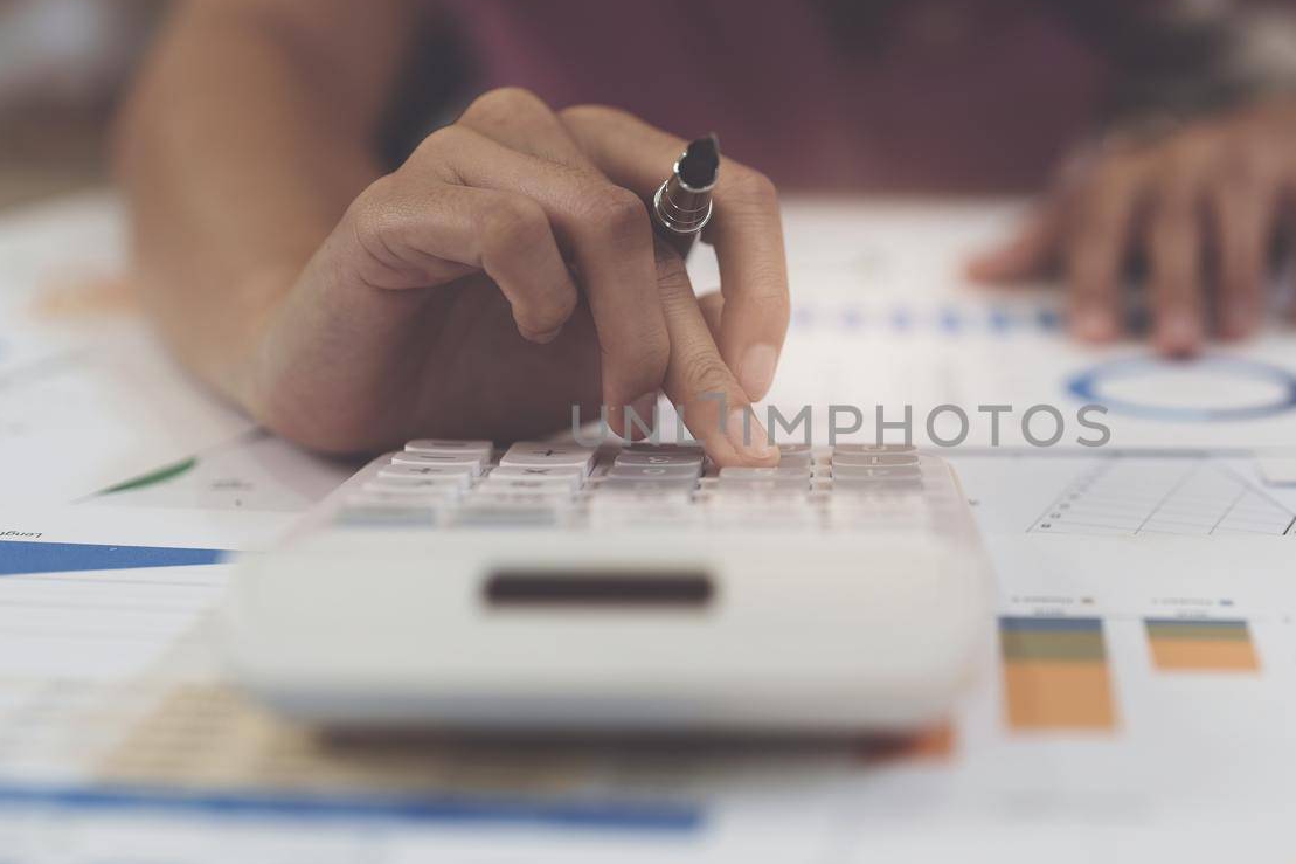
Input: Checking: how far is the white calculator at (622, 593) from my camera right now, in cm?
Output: 22.6 centimetres
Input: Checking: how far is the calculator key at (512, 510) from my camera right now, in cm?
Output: 24.7 centimetres
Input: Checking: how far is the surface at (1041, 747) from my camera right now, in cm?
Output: 22.5 centimetres
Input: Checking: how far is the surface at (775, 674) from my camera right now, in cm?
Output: 20.9 centimetres
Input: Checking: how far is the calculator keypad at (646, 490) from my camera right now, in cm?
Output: 26.6 centimetres
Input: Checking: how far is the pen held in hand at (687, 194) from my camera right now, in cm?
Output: 27.5 centimetres
